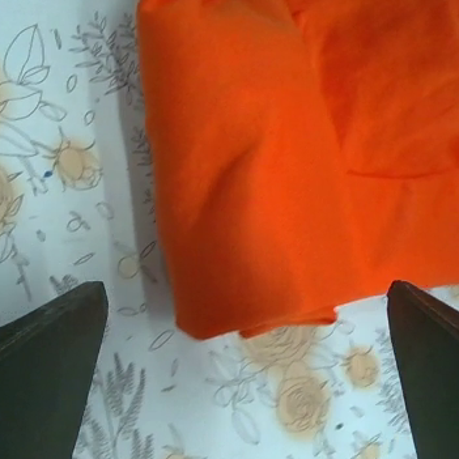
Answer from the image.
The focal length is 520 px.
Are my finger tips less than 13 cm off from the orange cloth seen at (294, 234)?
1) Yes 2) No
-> 1
